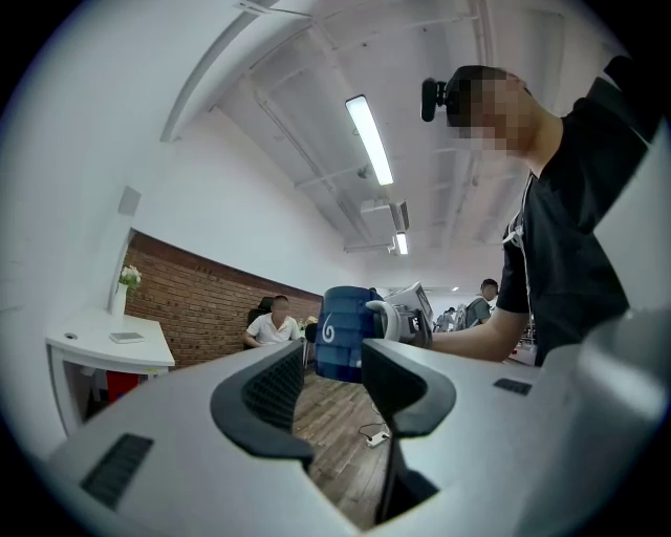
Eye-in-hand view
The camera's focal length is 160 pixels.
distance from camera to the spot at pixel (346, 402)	1562 millimetres
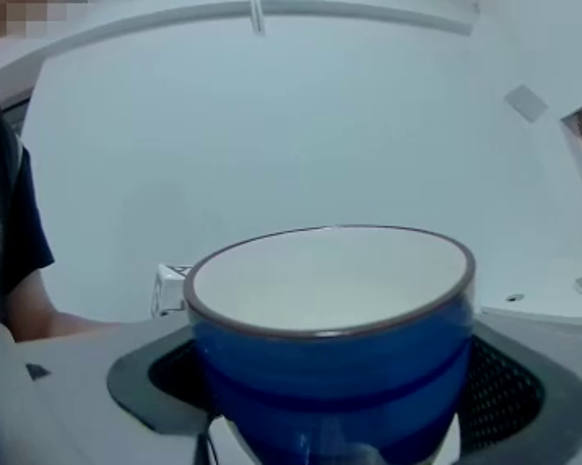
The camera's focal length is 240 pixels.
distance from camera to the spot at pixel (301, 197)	756 millimetres
